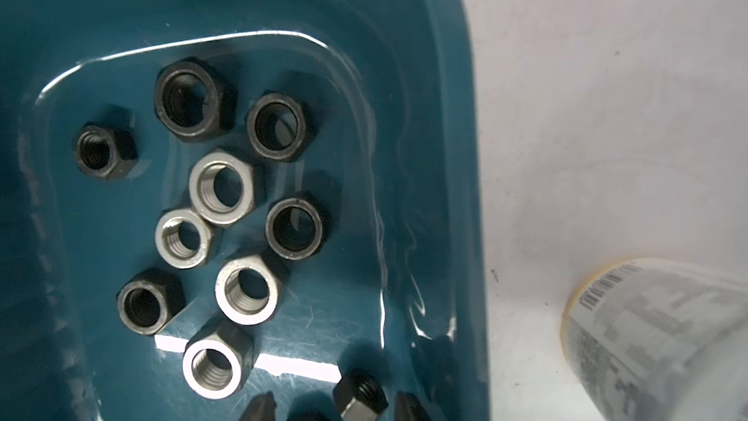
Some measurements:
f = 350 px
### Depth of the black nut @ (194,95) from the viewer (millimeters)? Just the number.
119

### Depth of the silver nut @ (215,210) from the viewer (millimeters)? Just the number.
122

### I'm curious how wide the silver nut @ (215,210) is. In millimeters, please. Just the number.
23

